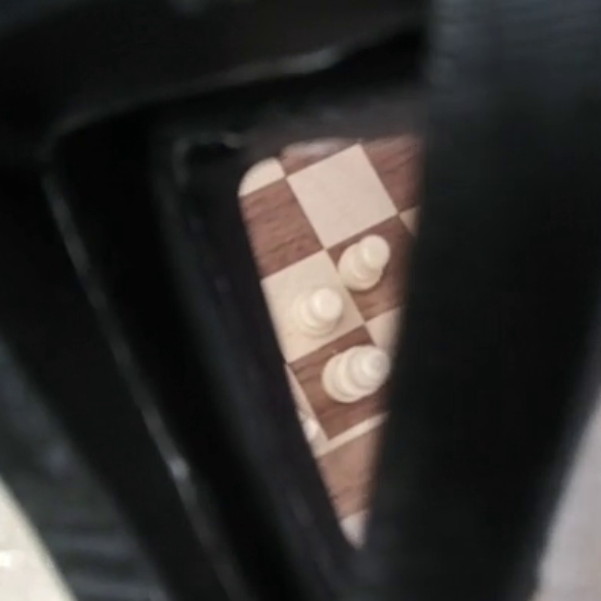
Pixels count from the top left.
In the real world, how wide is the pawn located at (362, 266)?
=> 0.8in
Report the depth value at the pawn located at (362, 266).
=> 10.5in
